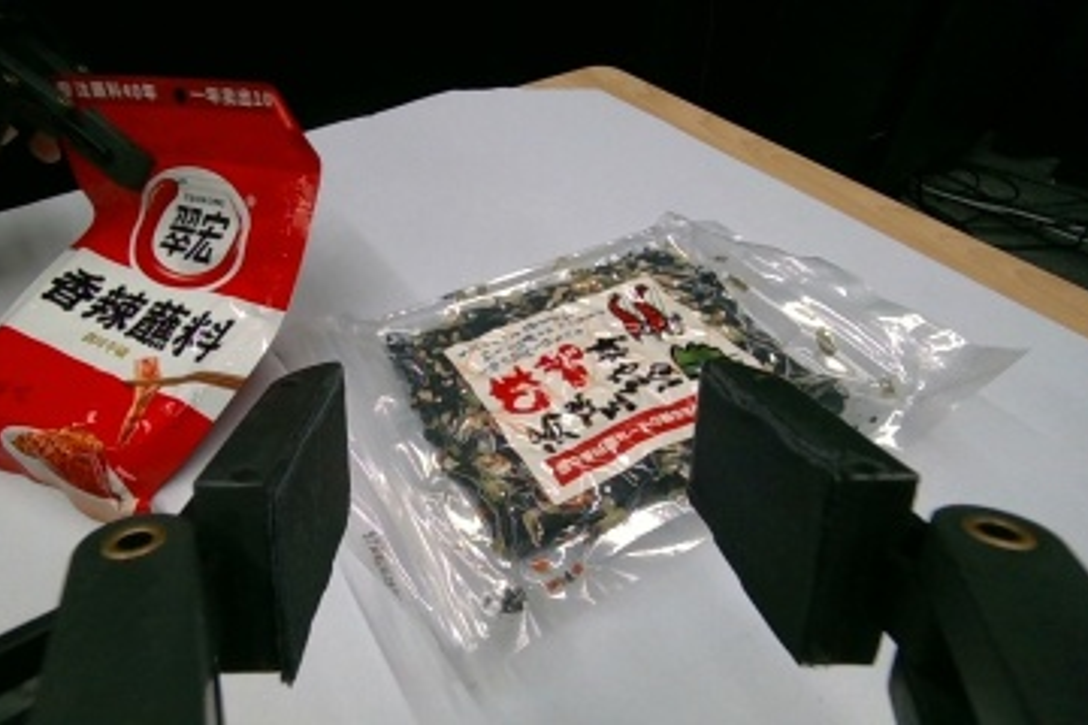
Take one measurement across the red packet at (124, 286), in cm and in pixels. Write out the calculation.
Real size ≈ 19.4 cm
Endpoints: (21, 471), (240, 82)
Apparent size = √((240 − 21)² + (471 − 82)²) = 446 px
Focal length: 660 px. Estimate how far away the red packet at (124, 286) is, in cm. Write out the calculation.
Distance from the camera = focal length × real size ÷ apparent size = 660 × 19.4 ÷ 446 = 28.7 cm
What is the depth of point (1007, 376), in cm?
30.8
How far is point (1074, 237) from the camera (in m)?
1.499
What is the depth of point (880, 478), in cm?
6.7
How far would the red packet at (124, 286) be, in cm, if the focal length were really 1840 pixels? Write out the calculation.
Distance from the camera = focal length × real size ÷ apparent size = 1840 × 19.4 ÷ 446 = 80.0 cm
